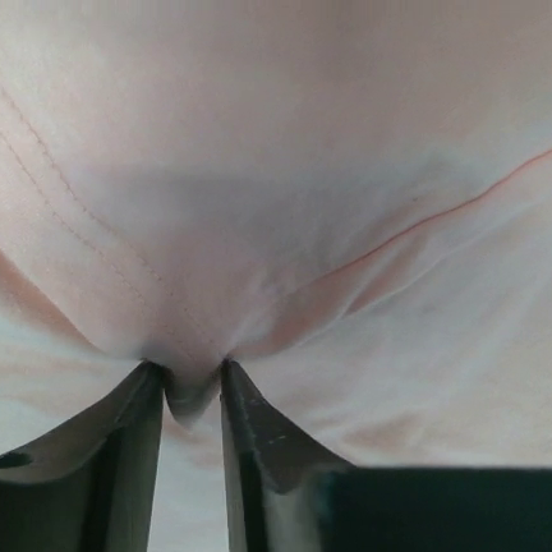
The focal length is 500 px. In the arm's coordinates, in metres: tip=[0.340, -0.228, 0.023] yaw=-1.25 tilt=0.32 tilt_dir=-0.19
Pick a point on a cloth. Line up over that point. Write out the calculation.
Cloth: pixel (354, 197)
Spot straight below the gripper: (188, 352)
Gap right in the image: about 0.044 m
Gap up in the image: about 0.050 m
Image right, in the arm's axes = (cos(yaw), sin(yaw)) = (cos(-1.25), sin(-1.25)) = (0.315, -0.949)
Image up, in the arm's axes = (-sin(yaw), cos(yaw)) = (0.949, 0.315)
Move = gap right * image right + gap up * image up = 0.044 * (0.315, -0.949) + 0.050 * (0.949, 0.315) = (0.061, -0.026) m
Goal = tip + move = (0.340, -0.228) + (0.061, -0.026) = (0.401, -0.254) m
Length of the move = sqrt(0.061^2 + (-0.026)^2) = 0.066 m
Lined up to begin with (within 0.02 m)? 0.066 >= 0.02, so no
